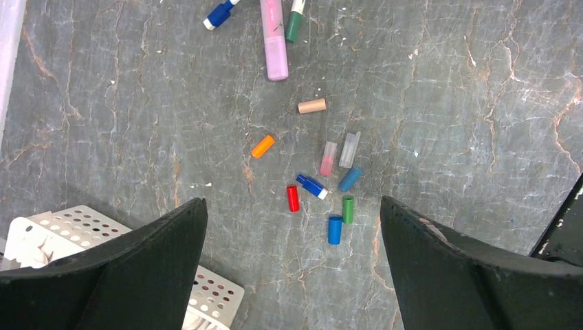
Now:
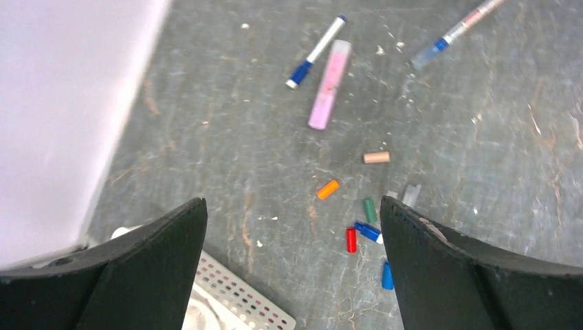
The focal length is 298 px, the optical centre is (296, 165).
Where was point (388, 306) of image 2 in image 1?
[336, 261]
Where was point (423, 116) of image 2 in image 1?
[358, 56]
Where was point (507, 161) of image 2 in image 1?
[445, 99]
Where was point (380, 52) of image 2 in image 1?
out of view
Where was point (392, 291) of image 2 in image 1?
[339, 245]
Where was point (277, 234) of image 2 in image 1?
[213, 201]
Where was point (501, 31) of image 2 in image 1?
out of view
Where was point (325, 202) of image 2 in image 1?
[261, 161]
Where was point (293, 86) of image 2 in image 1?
[212, 30]
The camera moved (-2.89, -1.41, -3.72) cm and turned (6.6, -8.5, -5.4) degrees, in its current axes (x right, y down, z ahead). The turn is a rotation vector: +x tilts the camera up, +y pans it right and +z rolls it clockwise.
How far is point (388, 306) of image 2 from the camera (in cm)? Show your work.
In image 1: (336, 261)
Lens distortion: small
With the camera's turn undone = (336, 261) rotated by (-6.6, 8.5, 5.4) degrees = (373, 310)
Shift in x = 373 - 388 = -15 px
Pixels from centre = 373 - 296 = 77 px
Depth = (focal length · move right - pixels from centre · move ahead) / shift = (298 · (-2.89) - 77 · (-3.72)) / (-15) = (-861.22 - (-286.44)) / (-15) = -574.78 / (-15) = 38.3 cm
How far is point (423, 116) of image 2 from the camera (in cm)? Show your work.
In image 1: (358, 56)
Lens distortion: small
With the camera's turn undone = (358, 56) rotated by (-6.6, 8.5, 5.4) degrees = (412, 98)
Shift in y = 98 - 116 = -18 px
Pixels from centre = 98 - 165 = -67 px
Depth = (focal length · move down - pixels from centre · move ahead) / shift = (298 · (-1.41) - (-67) · (-3.72)) / (-18) = (-420.18 - 249.24) / (-18) = -669.42 / (-18) = 37.2 cm
